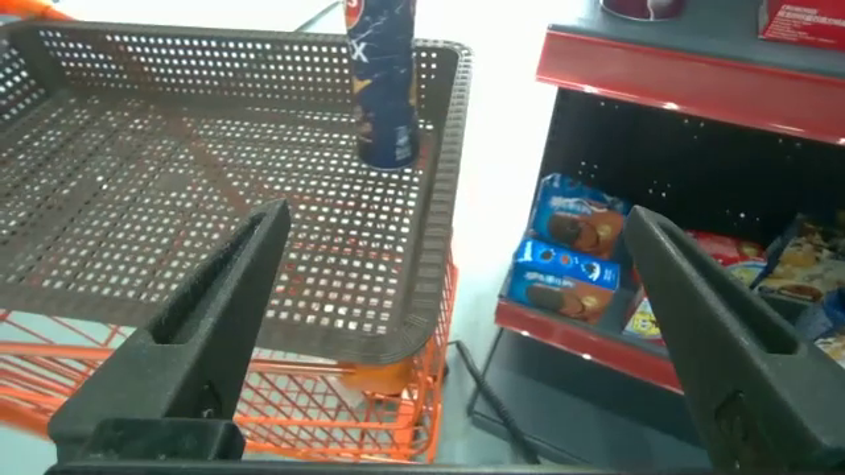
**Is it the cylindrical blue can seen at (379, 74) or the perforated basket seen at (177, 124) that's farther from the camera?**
the perforated basket

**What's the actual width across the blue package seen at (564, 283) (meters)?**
around 0.131 meters

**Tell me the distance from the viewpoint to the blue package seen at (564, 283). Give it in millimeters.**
around 583 millimeters

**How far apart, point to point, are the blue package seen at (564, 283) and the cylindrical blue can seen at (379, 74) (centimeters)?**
around 38.0 centimeters

